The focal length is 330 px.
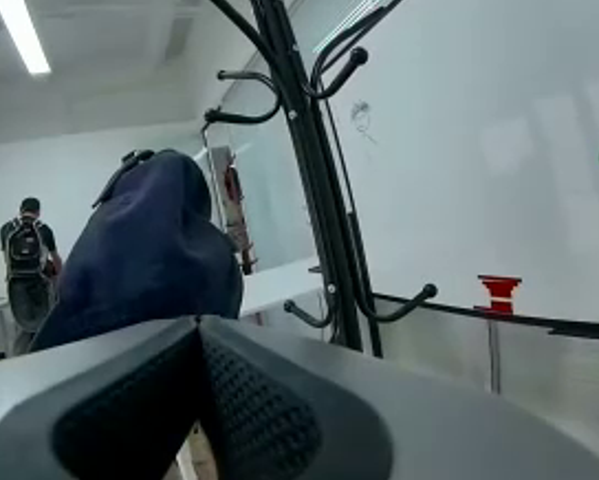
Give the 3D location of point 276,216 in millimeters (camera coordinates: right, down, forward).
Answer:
(-162, -163, 2423)

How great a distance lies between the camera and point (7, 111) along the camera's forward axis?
2620 mm

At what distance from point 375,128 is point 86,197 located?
324.6 centimetres

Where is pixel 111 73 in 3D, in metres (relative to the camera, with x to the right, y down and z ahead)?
(-2.124, -1.887, 3.073)

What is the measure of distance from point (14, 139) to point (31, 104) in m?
0.471

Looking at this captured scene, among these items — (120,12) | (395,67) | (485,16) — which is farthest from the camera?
(120,12)

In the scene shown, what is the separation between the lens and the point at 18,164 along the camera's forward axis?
9.008 ft

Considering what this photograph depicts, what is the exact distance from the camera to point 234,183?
2938mm

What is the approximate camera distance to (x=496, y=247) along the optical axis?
0.799 m

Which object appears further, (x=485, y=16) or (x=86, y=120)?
(x=86, y=120)

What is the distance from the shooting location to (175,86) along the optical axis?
3.372 m

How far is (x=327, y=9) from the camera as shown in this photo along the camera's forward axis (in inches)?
58.78

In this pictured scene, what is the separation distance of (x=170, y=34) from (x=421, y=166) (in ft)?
10.639

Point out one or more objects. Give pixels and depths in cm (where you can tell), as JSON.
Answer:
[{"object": "coat stand", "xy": [302, 115], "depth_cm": 43.8}, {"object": "cap", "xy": [150, 247]}]

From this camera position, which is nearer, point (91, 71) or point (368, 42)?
point (368, 42)

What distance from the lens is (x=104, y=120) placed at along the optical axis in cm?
310.0

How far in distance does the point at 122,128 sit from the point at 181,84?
0.888 metres

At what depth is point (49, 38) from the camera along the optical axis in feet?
7.449
